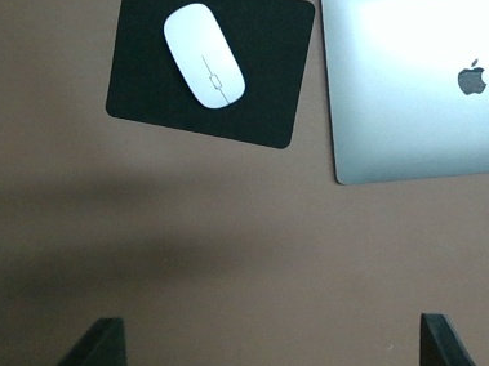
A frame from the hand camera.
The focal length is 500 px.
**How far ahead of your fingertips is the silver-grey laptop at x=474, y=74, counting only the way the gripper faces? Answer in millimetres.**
I'd say 379 mm.

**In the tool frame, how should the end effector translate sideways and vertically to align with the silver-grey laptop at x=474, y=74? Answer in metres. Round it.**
The gripper should go 0.19 m to the right and 0.10 m up.

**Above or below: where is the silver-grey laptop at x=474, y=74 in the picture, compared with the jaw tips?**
In the picture, the silver-grey laptop at x=474, y=74 is above the jaw tips.

